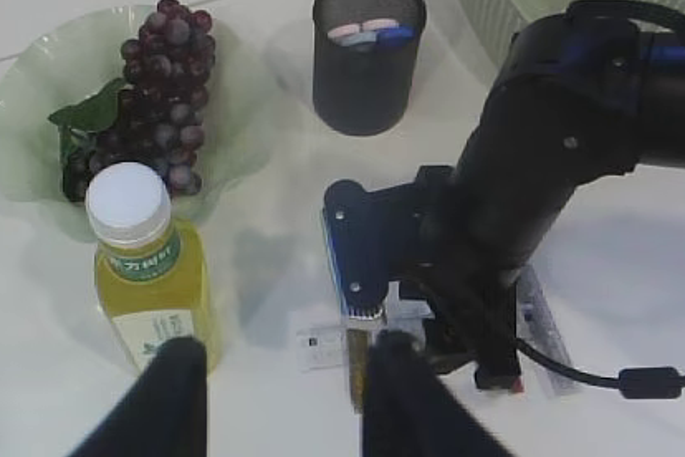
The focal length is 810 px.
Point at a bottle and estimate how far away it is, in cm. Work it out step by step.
Position in the image: (149, 270)
Edge pixels: (94, 279), (203, 259)
Size in pixels = √((203 - 94)² + (279 - 259)²) = 111 px
True size ≈ 6.1 cm
Distance from the camera = focal length · true size / size in pixels = 810 · 6.1 / 111 = 44.5 cm
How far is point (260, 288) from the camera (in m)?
0.591
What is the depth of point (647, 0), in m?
0.688
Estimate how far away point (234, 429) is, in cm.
53.9
